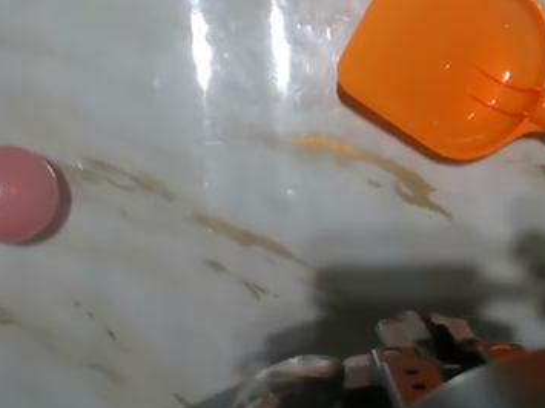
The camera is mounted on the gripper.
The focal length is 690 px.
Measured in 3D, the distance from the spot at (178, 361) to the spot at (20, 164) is 149 millimetres.
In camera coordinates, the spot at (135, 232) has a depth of 425 millimetres.
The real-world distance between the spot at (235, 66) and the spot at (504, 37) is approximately 157 millimetres.
